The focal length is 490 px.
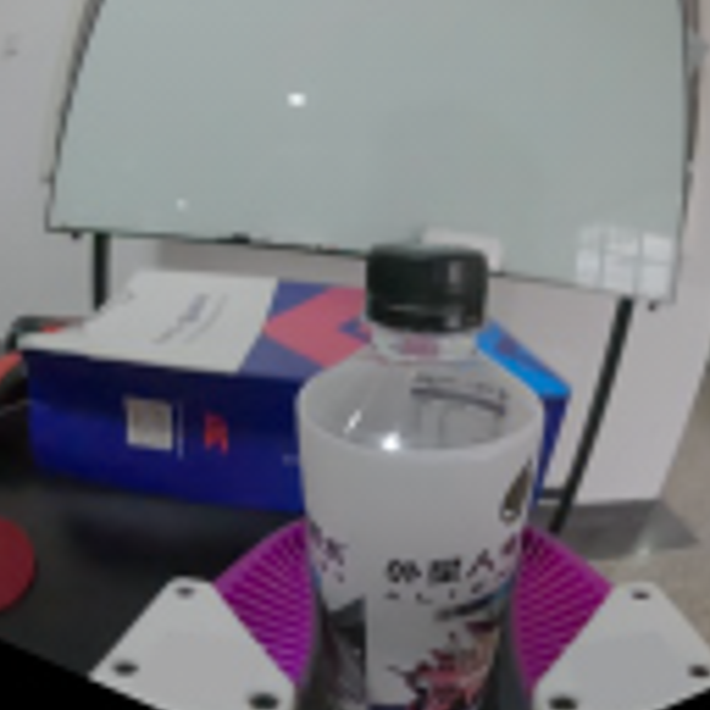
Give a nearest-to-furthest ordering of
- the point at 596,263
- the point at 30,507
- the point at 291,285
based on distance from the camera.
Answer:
the point at 30,507 → the point at 291,285 → the point at 596,263

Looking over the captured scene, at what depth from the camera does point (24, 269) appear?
1.22m

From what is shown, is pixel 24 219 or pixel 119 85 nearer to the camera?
pixel 119 85

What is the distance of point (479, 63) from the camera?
27.94 inches

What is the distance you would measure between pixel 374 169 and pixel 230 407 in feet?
1.83

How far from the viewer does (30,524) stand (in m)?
0.26

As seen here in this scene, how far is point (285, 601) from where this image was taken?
0.347ft

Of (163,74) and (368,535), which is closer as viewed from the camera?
(368,535)

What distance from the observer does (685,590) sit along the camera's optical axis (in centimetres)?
117.9

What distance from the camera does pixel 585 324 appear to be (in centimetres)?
125.3

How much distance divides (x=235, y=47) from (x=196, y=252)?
0.59 m

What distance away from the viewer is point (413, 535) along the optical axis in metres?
0.10

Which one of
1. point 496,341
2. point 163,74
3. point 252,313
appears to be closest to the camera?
point 496,341

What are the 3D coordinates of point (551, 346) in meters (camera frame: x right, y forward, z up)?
(0.545, 1.274, 0.020)

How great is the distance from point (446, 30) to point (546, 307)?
2.587 feet

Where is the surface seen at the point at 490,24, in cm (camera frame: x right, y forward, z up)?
(22.5, 69.1, 58.6)

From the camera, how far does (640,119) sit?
73.4 cm

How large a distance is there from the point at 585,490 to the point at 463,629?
1.67m

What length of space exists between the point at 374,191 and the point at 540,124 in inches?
12.68

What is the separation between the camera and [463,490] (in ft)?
0.31

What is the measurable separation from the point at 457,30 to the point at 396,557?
0.86 m

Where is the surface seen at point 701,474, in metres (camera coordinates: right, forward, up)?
(1.706, 1.919, -0.630)

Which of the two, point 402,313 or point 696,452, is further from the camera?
point 696,452
